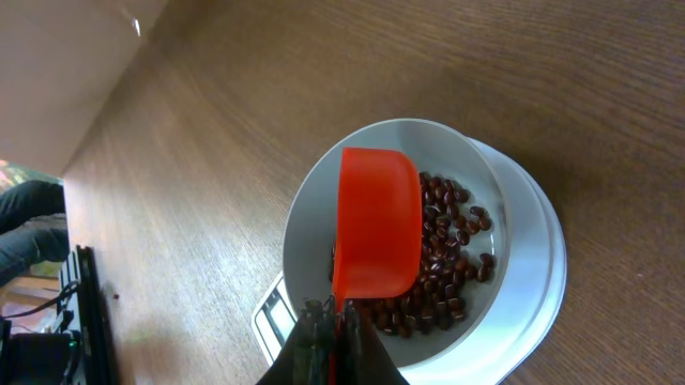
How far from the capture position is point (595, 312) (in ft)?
0.58

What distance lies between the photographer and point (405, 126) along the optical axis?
0.18 metres

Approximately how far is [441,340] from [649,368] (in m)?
0.09

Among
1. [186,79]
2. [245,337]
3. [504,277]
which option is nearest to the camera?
[504,277]

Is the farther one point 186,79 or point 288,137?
point 186,79

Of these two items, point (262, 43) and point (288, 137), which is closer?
point (288, 137)

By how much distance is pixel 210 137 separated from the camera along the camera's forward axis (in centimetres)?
46.1

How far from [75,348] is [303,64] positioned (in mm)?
439

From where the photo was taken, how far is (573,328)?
0.587ft

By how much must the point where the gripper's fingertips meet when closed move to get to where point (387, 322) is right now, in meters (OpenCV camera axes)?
(0.026, 0.035, 0.091)

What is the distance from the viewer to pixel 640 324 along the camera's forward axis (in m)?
0.17

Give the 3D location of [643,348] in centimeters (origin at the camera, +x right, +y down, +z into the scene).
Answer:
(14.3, 7.3, 16.2)

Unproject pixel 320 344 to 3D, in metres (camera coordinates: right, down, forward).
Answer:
(-0.004, 0.032, 0.074)

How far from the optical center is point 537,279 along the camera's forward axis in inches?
6.38

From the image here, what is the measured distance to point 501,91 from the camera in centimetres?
24.4

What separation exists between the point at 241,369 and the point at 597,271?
27.6 cm

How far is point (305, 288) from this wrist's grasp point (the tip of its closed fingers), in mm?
99

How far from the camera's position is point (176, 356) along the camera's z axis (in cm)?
35.9

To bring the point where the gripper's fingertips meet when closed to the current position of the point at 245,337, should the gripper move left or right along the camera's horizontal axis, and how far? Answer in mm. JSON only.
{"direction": "left", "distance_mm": 84}

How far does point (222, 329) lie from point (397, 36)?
322 millimetres

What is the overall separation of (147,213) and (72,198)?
0.36 m

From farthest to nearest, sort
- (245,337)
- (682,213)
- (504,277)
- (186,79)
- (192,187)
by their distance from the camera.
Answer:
(186,79) > (192,187) > (245,337) > (682,213) > (504,277)

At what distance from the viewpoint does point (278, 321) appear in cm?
27.0

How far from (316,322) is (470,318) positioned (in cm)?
11.4

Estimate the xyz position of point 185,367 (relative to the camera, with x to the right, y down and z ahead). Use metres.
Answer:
(-0.154, 0.175, 0.344)

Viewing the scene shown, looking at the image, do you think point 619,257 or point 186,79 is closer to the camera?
point 619,257

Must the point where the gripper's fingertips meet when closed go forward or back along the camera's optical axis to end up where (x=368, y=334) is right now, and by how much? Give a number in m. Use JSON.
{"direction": "back", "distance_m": 0.021}
